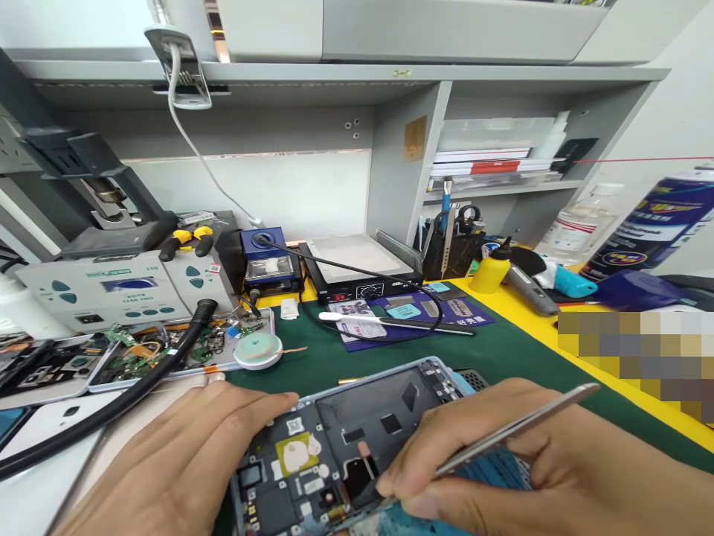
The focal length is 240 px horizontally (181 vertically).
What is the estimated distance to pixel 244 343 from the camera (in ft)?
0.763

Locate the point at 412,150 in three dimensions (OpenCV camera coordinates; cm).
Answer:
(7.5, -21.9, 35.2)

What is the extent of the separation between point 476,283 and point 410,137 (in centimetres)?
30.0

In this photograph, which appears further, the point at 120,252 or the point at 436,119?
the point at 436,119

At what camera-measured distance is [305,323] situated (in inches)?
12.17

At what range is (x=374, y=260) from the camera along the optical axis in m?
0.379

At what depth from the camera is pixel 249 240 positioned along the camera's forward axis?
0.369 metres

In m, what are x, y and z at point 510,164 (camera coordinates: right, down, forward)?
(0.217, -0.197, 0.380)

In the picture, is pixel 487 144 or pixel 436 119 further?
pixel 487 144

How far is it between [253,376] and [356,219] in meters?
0.453

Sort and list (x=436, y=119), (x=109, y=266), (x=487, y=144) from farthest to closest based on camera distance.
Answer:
(x=487, y=144), (x=436, y=119), (x=109, y=266)

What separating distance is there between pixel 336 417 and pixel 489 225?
631 millimetres

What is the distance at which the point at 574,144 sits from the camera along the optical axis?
0.453 metres

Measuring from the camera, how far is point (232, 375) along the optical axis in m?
0.233

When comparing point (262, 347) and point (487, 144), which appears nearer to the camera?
point (262, 347)

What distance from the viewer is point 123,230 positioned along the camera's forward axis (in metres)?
0.247

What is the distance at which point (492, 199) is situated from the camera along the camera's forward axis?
594 mm

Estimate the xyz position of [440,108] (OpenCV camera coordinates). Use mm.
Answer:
(96, -250, 299)

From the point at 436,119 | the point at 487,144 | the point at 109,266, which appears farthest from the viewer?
the point at 487,144

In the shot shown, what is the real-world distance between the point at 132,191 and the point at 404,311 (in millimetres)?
383

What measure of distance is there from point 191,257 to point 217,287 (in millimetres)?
56

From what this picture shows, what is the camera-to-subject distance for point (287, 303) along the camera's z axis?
1.128 ft

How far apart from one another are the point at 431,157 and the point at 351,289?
0.850ft
